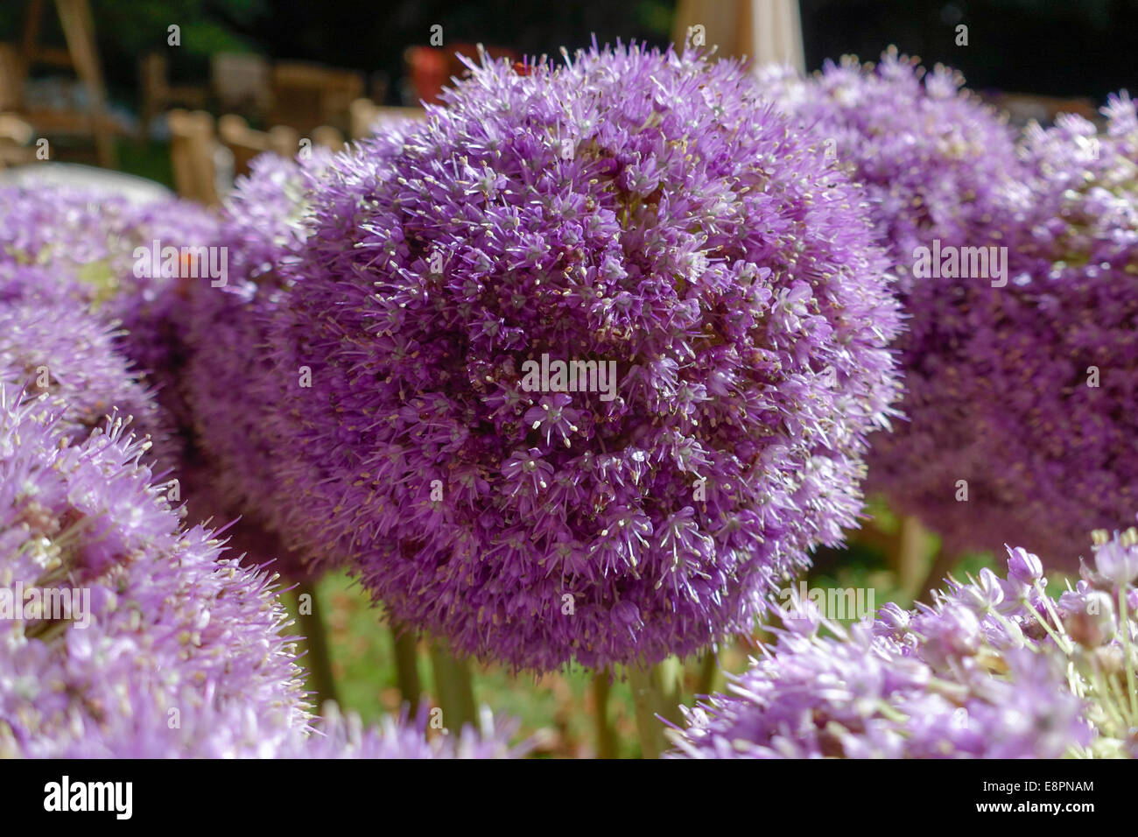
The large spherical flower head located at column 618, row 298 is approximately 15.1 cm in width.
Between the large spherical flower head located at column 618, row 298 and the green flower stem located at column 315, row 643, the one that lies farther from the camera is the green flower stem.
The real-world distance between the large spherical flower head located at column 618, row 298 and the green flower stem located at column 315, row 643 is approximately 21.4 cm.
